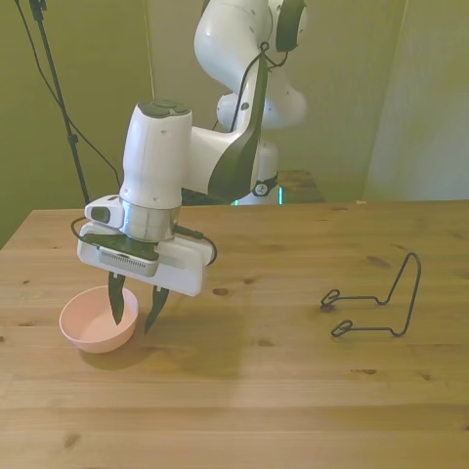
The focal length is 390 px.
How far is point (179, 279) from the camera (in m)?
0.555
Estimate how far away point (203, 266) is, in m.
0.549
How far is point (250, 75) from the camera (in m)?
0.602
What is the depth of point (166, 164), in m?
0.488
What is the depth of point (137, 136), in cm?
48.1
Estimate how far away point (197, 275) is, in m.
0.544
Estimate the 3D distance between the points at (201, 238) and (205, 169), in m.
0.100
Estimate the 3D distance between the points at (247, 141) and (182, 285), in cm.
22.8
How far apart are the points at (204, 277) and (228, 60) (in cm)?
34.7
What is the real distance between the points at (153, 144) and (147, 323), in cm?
28.3
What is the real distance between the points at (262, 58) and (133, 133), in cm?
27.4
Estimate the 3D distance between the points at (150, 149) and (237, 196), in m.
0.156
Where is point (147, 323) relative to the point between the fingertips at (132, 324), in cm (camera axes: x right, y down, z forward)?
2.7, -0.7, -2.3
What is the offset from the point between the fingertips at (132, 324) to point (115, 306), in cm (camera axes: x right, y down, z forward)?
-2.3, -3.3, -1.7
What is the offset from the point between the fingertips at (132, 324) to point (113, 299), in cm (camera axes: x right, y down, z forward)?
-2.6, -4.5, -2.0
